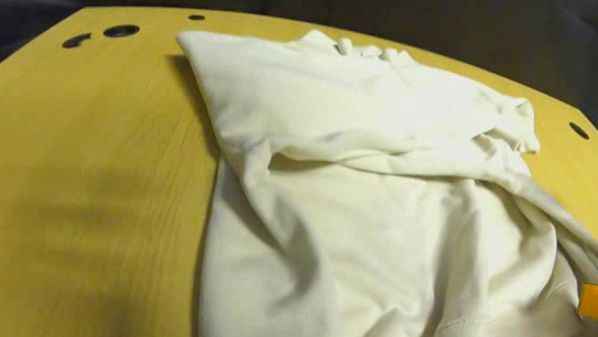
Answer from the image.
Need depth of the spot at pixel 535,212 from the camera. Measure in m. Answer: I'd estimate 0.267 m.
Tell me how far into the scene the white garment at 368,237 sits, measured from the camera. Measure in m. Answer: It's roughly 0.239 m from the lens.
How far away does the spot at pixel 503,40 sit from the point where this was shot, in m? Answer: The camera is 0.524 m from the spot at pixel 503,40.
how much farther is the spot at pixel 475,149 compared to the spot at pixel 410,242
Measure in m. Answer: Close to 0.093 m.
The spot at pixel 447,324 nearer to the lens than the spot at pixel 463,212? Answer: yes
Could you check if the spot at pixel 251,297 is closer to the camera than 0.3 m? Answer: yes
